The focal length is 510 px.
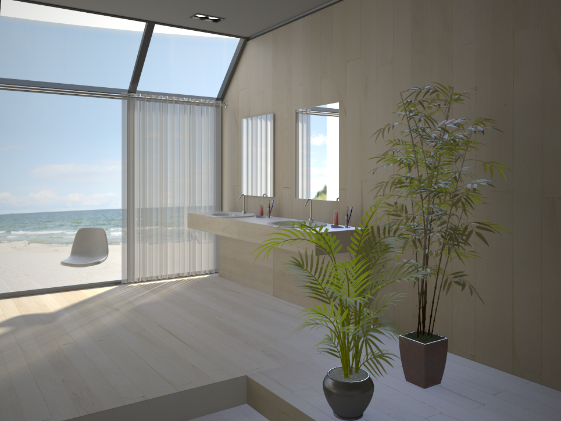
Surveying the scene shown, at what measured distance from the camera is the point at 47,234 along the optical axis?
580 inches

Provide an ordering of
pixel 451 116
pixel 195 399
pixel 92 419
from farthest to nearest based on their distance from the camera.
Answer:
pixel 451 116
pixel 195 399
pixel 92 419

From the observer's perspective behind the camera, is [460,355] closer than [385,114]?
Yes

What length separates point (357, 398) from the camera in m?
2.55

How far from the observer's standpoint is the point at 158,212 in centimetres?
585

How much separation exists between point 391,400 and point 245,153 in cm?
353

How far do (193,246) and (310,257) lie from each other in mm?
1929

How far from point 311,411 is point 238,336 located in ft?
4.26

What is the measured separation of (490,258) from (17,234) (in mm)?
14063

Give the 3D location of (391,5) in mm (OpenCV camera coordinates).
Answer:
(856, -1579, 3865)

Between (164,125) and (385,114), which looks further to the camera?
(164,125)

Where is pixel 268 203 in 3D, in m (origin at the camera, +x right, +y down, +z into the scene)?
(-0.12, -0.08, 5.46)

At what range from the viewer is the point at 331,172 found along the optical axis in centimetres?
457

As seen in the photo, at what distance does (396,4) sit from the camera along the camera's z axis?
151 inches

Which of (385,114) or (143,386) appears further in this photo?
(385,114)

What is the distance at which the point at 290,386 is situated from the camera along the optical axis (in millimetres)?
3032

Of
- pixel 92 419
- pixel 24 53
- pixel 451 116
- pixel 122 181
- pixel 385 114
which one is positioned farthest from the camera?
pixel 24 53

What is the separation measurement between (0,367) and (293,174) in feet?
9.47

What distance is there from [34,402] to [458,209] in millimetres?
2785

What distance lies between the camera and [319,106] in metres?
4.67

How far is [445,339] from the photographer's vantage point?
3.03 metres

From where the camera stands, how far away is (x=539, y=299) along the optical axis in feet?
9.93

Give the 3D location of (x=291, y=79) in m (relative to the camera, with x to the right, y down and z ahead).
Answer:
(0.11, -1.30, 5.02)
